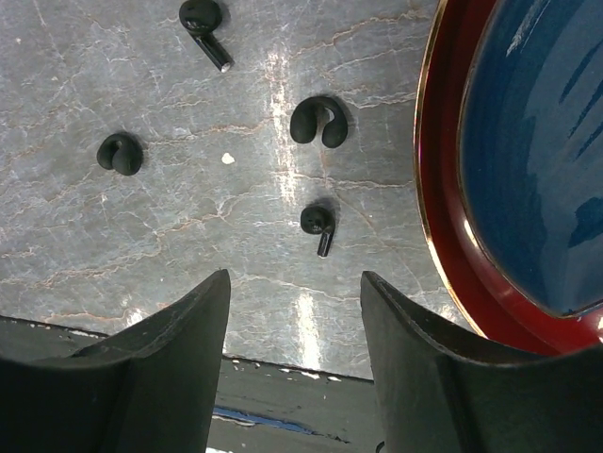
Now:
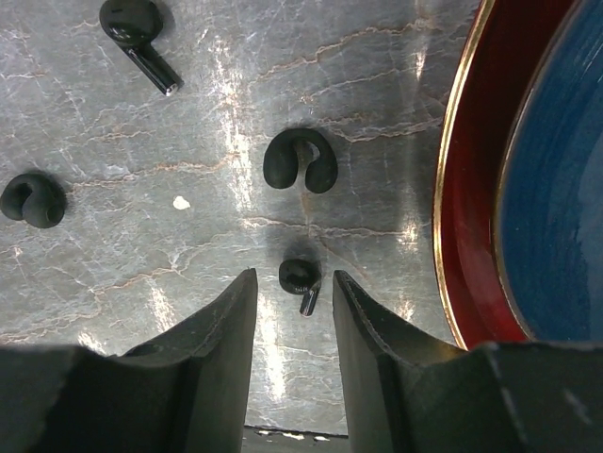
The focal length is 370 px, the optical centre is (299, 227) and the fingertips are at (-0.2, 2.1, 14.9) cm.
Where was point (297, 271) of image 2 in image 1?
[315, 215]
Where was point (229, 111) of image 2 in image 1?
[267, 84]
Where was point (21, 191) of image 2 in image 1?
[112, 146]
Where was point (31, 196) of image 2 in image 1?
[119, 150]
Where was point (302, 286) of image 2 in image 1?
[318, 227]
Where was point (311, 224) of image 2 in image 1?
[327, 177]
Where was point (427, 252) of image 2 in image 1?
[418, 205]
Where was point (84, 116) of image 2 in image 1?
[161, 89]
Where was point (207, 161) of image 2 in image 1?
[249, 124]
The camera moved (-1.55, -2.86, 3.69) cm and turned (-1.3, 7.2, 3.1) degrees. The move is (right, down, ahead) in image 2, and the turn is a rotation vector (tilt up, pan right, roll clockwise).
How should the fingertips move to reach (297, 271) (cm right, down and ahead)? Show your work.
Same point in image 1: (315, 215)
Lens distortion: small
Corrected for the turn = (315, 215) rotated by (1.3, -7.2, -3.1) degrees = (268, 207)
Disparity in y = 207 - 271 = -64 px
Pixels from centre = 207 - 227 = -20 px
Depth = (focal length × move down - pixels from centre × move ahead) / disparity = (370 × (-2.86) - (-20) × 3.69) / (-64) = (-1058.2 - (-73.8)) / (-64) = -984.4 / (-64) = 15.4 cm
Right of the camera = (x - centre x) × depth / focal length = (297 - 299) × 15.4 / 370 = -0.1 cm
Down from the camera = (y - centre y) × depth / focal length = (271 - 227) × 15.4 / 370 = 1.8 cm
From the fingertips = (right, down, depth) - fingertips = (-0.1, 1.8, 15.4) - (-0.2, 2.1, 14.9) = (0.1, -0.3, 0.5) cm
Between the fingers? maybe
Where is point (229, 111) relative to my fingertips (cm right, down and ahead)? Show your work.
Same point in image 1: (267, 84)
Lens distortion: small
Corrected for the turn = (267, 84) rotated by (1.3, -7.2, -3.1) degrees = (211, 74)
Disparity in y = 74 - 111 = -37 px
Pixels from centre = 74 - 227 = -153 px
Depth = (focal length × move down - pixels from centre × move ahead) / disparity = (370 × (-2.86) - (-153) × 3.69) / (-37) = (-1058.2 - (-564.57)) / (-37) = -493.63 / (-37) = 13.3 cm
Right of the camera = (x - centre x) × depth / focal length = (229 - 299) × 13.3 / 370 = -2.5 cm
Down from the camera = (y - centre y) × depth / focal length = (111 - 227) × 13.3 / 370 = -4.2 cm
From the fingertips = (right, down, depth) - fingertips = (-2.5, -4.2, 13.3) - (-0.2, 2.1, 14.9) = (-2.3, -6.3, -1.6) cm
Between the fingers? no
